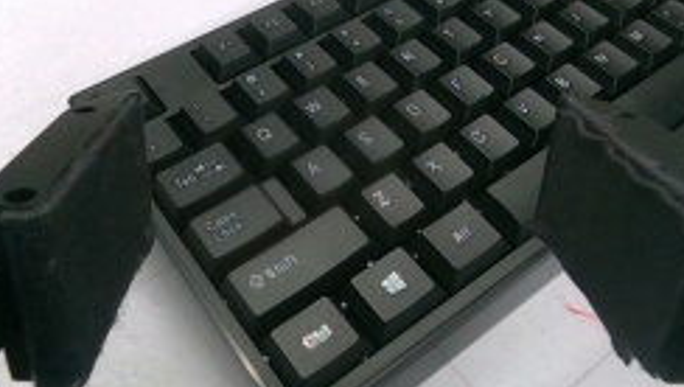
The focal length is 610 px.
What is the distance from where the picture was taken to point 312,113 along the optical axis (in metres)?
0.182

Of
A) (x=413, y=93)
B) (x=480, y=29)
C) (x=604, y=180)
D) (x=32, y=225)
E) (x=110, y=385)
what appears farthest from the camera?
(x=480, y=29)

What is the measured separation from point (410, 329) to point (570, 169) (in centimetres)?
6.2

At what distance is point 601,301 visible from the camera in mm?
98

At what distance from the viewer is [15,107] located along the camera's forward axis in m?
0.208

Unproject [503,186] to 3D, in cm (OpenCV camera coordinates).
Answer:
(4.4, -0.2, 17.1)

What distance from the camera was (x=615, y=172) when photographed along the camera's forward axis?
0.094m

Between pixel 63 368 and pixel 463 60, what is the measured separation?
16.1cm

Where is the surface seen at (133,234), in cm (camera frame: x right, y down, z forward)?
(-3.5, 0.7, 10.0)

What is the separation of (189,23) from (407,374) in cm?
15.9

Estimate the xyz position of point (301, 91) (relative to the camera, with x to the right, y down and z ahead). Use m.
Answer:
(-0.013, -0.033, 0.194)

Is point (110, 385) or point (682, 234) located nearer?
point (682, 234)

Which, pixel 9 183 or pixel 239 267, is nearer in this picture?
pixel 9 183

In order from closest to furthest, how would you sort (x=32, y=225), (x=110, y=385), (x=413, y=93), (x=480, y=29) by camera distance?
1. (x=32, y=225)
2. (x=110, y=385)
3. (x=413, y=93)
4. (x=480, y=29)

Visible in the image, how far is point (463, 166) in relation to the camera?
17.4cm

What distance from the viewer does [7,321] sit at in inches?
2.97

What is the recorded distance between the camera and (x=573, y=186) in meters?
0.105

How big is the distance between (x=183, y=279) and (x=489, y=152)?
0.310 ft

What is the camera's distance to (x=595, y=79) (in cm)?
20.2

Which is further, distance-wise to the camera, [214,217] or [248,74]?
[248,74]

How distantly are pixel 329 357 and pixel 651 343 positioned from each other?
73 millimetres

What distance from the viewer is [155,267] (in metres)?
0.173

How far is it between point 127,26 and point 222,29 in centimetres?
5.3
